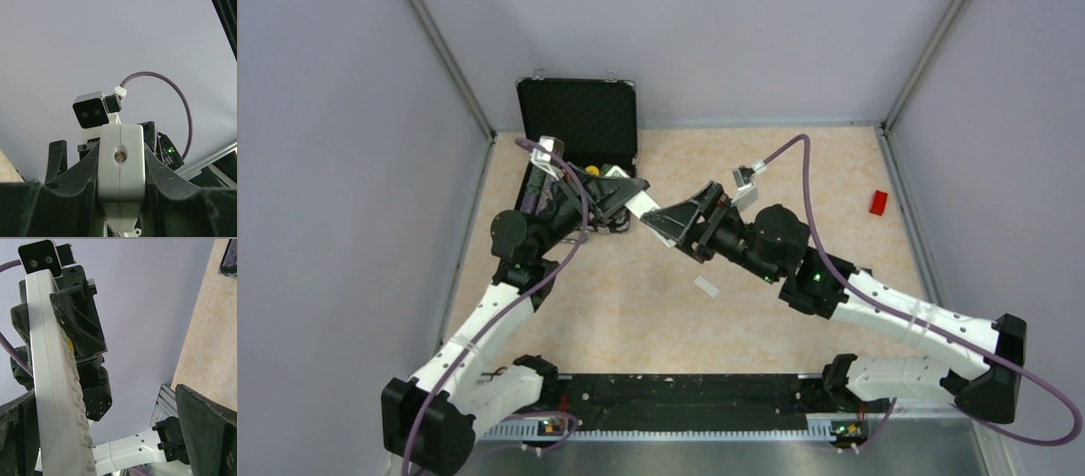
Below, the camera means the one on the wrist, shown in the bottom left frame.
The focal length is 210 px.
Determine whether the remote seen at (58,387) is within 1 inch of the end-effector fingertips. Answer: No
